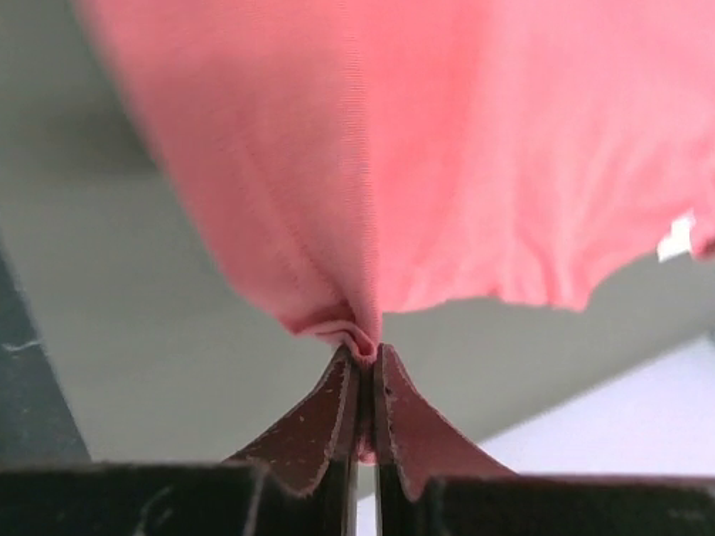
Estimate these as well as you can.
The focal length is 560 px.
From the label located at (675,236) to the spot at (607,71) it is 19 centimeters.
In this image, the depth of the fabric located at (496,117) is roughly 22 centimeters.
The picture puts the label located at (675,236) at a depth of 37 centimeters.
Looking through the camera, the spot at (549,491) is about 3 centimeters away.
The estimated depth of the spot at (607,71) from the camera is 23 centimeters.
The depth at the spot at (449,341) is 33 centimeters.
